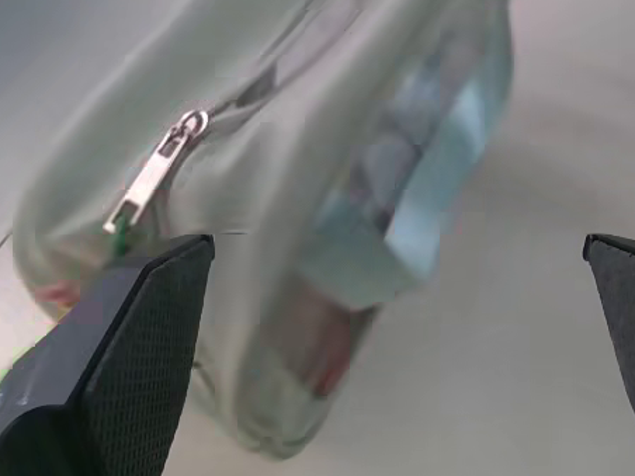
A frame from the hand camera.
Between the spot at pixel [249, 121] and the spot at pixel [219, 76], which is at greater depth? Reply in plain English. From the camera's viewpoint, the farther of the spot at pixel [249, 121] and the spot at pixel [219, 76] is the spot at pixel [219, 76].
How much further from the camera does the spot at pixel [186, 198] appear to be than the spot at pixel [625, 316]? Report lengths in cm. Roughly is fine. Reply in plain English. Taking the spot at pixel [625, 316] as the reference, the spot at pixel [186, 198] is farther away by 5 cm.
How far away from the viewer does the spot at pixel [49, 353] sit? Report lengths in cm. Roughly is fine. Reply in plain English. Looking through the camera, the spot at pixel [49, 353] is about 6 cm away.
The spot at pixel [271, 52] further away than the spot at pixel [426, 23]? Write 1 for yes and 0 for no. 1
